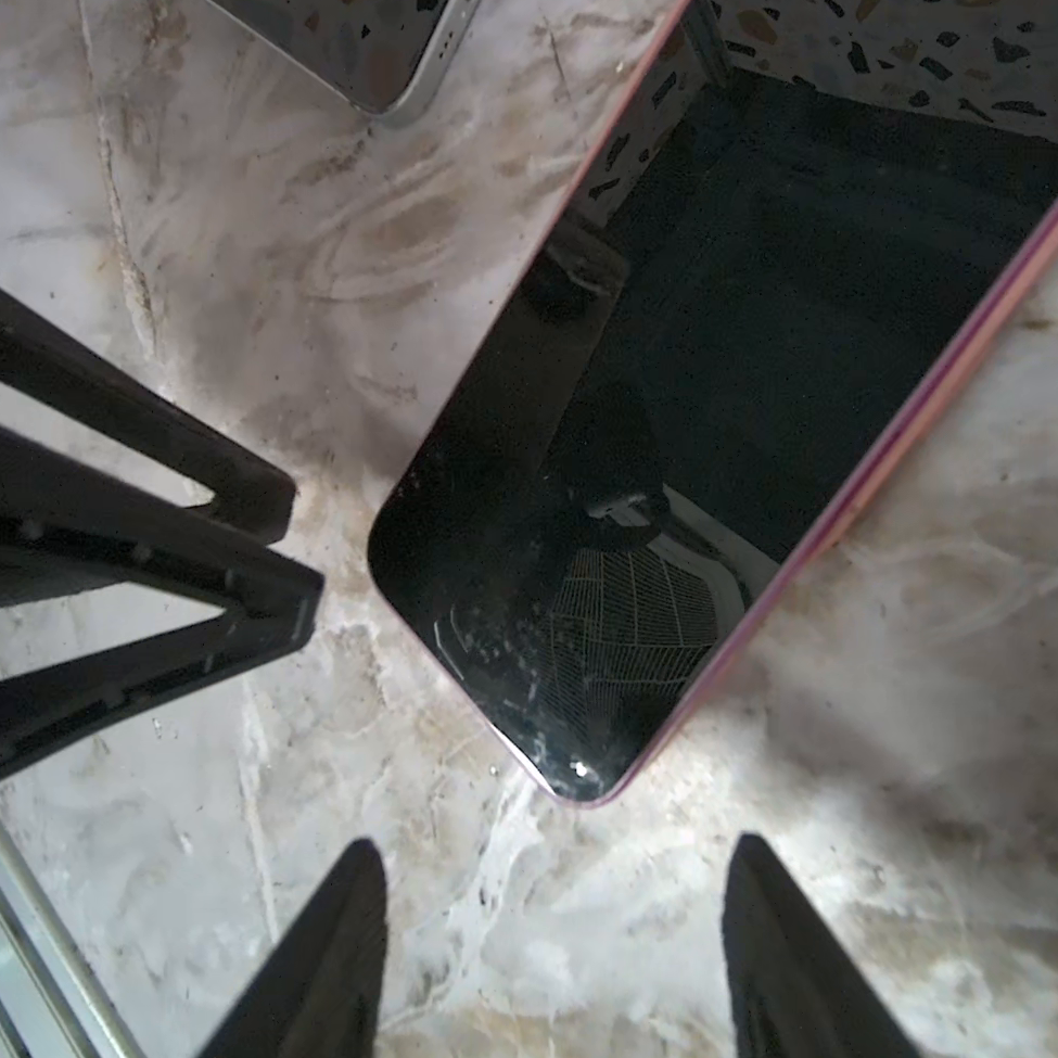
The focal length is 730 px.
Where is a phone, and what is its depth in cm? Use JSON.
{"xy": [908, 74], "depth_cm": 11.5}
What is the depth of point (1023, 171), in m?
0.108
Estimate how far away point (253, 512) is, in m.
0.151
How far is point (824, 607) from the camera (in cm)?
12.9
